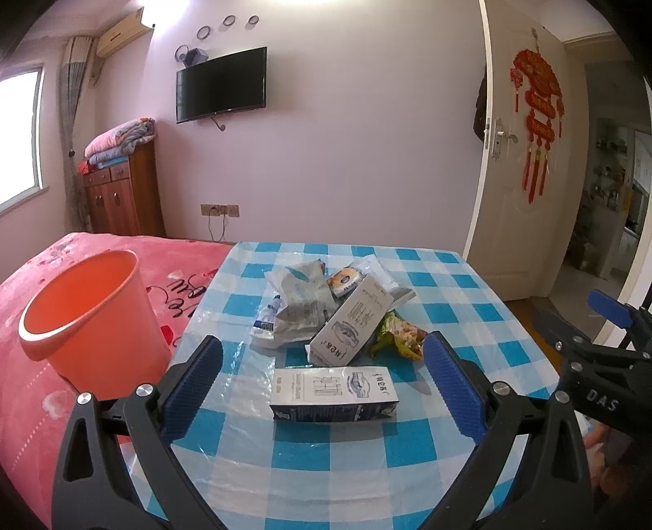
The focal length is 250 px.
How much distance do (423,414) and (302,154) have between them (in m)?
1.494

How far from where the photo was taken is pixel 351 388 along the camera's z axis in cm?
23.5

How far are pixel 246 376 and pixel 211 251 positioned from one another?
0.604 m

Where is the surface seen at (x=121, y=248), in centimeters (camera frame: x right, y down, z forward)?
(-82.2, -7.5, 77.7)

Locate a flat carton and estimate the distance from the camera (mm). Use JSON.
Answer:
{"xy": [334, 393], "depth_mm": 228}

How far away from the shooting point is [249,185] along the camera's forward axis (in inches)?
62.61

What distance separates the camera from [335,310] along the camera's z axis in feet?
1.112

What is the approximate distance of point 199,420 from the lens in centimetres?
20.7

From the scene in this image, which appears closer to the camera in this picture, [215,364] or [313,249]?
[215,364]

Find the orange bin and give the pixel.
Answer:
(93,317)

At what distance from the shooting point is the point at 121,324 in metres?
0.198

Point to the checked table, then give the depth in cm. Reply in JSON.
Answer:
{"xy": [469, 310], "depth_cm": 40.3}

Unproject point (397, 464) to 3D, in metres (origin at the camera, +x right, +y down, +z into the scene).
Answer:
(0.073, 0.194, 0.180)

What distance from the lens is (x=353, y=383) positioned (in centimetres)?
24.2

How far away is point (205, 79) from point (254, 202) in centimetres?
97.2

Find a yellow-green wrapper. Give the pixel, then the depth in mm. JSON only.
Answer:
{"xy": [401, 336], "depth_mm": 293}

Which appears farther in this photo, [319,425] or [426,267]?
[426,267]

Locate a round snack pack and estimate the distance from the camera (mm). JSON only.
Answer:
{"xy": [346, 279], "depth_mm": 398}

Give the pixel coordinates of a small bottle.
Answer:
(269,316)

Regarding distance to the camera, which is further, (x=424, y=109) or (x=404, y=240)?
(x=404, y=240)

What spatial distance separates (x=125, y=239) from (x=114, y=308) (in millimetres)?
953

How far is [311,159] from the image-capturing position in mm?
1439

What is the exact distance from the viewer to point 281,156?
1.457 metres
